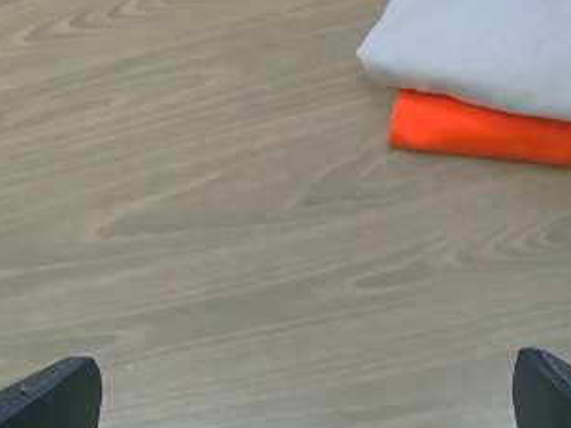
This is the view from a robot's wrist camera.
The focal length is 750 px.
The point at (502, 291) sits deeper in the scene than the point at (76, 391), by 258 millimetres.
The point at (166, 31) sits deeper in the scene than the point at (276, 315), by 108 millimetres.
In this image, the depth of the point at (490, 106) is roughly 397 millimetres.
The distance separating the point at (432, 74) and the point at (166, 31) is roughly 210 millimetres.
